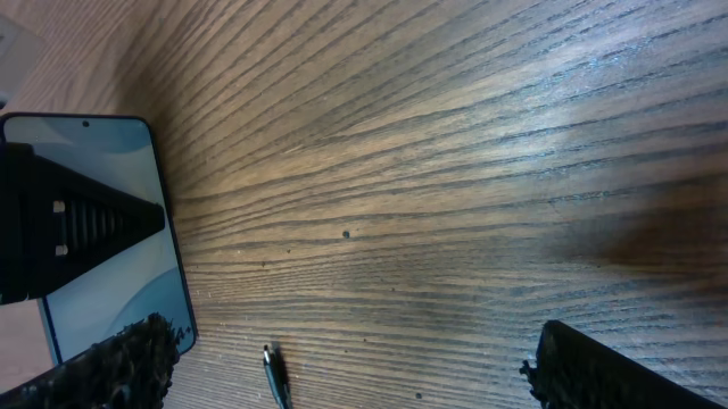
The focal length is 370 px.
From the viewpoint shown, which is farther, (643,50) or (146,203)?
(146,203)

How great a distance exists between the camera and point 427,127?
138 mm

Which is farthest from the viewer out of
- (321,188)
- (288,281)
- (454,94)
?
(288,281)

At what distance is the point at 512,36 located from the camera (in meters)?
0.117

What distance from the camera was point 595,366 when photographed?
0.073m

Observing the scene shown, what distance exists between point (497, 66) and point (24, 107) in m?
0.461

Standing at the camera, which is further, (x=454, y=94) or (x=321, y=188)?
(x=321, y=188)

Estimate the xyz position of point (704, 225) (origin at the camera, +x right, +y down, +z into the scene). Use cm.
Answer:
(9.3, 0.6, 9.9)

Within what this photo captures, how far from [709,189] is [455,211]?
7.1cm

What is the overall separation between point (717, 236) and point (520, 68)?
7.1cm

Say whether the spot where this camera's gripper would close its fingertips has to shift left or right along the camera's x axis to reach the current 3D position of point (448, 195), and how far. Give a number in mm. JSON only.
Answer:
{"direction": "right", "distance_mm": 33}

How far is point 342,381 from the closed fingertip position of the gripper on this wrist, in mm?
107

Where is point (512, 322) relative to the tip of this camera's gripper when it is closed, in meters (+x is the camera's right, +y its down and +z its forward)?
(0.055, 0.008, 0.038)

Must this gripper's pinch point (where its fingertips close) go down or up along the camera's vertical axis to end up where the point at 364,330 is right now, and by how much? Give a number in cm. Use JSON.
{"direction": "down", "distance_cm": 2.4}

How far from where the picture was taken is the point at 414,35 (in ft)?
0.442

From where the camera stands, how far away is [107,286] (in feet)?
0.688

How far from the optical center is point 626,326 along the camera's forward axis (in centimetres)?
11.4

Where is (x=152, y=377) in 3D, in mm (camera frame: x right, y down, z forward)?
(-48, 40, 84)

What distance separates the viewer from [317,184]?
0.566 ft

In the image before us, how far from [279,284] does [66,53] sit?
27.2 centimetres

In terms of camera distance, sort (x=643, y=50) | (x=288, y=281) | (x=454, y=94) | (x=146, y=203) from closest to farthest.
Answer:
(x=643, y=50)
(x=454, y=94)
(x=288, y=281)
(x=146, y=203)

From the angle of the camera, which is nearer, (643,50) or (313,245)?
(643,50)

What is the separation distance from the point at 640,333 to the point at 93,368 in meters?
0.142

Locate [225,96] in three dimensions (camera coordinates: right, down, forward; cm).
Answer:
(-7.3, -5.7, 19.7)

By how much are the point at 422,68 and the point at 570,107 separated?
5.2cm

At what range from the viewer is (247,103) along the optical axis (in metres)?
0.189

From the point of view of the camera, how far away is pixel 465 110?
0.129 metres
